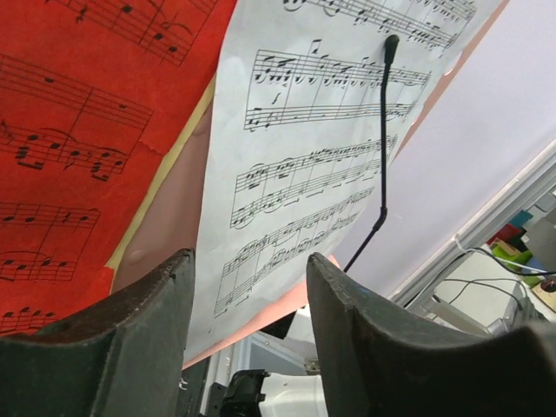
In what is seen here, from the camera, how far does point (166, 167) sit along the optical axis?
0.129 m

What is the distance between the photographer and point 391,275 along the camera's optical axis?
82.1 centimetres

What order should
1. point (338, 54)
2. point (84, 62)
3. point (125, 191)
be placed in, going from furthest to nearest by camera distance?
point (338, 54) → point (125, 191) → point (84, 62)

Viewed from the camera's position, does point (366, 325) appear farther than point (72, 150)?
No

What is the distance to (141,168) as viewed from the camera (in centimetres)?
12.0

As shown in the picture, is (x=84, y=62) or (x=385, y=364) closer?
(x=385, y=364)

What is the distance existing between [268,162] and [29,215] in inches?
3.54

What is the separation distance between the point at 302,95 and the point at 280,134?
1.8 centimetres

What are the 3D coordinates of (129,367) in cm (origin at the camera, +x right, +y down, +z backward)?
(-3.0, 3.2, -7.3)

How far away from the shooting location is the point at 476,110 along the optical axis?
664mm

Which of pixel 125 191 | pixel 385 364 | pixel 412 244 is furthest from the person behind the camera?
pixel 412 244

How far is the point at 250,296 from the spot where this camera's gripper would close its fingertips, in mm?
68

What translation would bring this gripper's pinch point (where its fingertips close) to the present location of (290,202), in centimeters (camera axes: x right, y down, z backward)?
(1.8, -2.2, -4.4)

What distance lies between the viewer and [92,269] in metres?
0.127

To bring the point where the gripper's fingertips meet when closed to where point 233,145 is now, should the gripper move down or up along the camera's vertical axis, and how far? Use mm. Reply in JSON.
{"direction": "up", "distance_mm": 42}

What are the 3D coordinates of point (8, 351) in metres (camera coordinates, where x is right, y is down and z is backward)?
(-0.030, 0.016, -0.040)

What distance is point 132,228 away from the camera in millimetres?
134

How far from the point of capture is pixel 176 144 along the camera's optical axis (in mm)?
126

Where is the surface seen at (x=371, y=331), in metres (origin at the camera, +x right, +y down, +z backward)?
(0.017, 0.023, -0.071)

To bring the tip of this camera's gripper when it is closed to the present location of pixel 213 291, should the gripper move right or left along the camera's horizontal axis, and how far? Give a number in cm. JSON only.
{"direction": "left", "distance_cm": 1.9}

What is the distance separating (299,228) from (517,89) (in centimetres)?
61.8

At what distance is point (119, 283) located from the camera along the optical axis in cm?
15.6

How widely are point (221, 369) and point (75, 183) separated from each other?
72.7 centimetres

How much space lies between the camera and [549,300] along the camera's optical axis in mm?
2376

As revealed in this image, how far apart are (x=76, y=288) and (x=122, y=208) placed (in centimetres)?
3.3

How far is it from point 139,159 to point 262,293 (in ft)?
0.416

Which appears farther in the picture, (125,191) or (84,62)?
(125,191)
